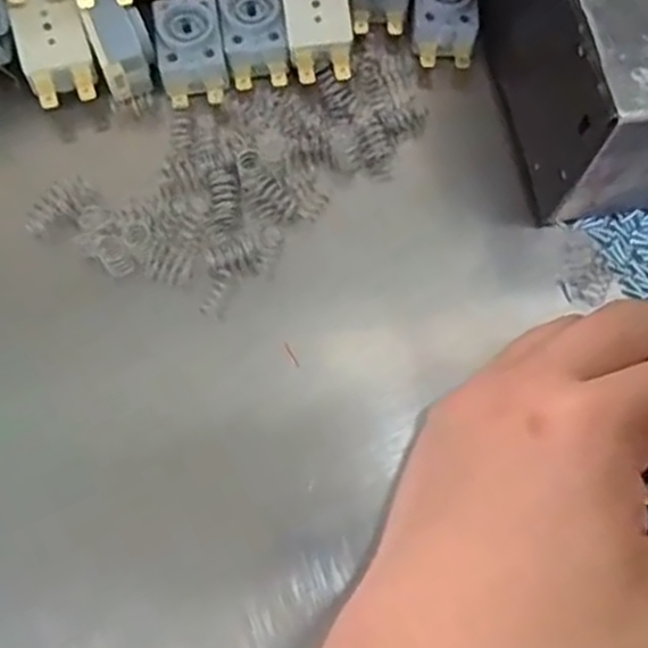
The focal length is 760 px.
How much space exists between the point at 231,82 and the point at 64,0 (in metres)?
0.074

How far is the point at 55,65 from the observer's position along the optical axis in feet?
0.986

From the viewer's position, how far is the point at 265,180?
29.6 centimetres

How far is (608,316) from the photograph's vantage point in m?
0.230

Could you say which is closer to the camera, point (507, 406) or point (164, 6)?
point (507, 406)

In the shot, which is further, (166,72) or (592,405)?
(166,72)

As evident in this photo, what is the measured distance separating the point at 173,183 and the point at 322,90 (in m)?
0.073

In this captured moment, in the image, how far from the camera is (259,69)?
313mm

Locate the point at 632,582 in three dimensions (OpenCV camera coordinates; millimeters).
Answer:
(81, 68, 200)

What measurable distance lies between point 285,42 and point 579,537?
0.219 m

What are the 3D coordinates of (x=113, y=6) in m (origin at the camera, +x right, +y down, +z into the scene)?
(-0.084, -0.126, 0.300)

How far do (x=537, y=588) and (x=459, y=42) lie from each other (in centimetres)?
22.0

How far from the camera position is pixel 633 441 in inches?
7.86

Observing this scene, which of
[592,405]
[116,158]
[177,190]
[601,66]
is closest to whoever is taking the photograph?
[592,405]

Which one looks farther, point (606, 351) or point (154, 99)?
point (154, 99)

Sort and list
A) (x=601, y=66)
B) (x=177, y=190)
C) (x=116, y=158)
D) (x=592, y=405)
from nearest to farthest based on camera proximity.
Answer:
(x=592, y=405), (x=601, y=66), (x=177, y=190), (x=116, y=158)

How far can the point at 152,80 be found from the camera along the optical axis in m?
0.313

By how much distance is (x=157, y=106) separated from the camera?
1.037 ft

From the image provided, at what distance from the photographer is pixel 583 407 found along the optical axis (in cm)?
20.0

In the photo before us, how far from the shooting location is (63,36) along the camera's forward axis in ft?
0.994

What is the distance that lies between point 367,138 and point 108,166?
11.4 cm

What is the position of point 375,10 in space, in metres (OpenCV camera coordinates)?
(0.023, -0.136, 0.323)
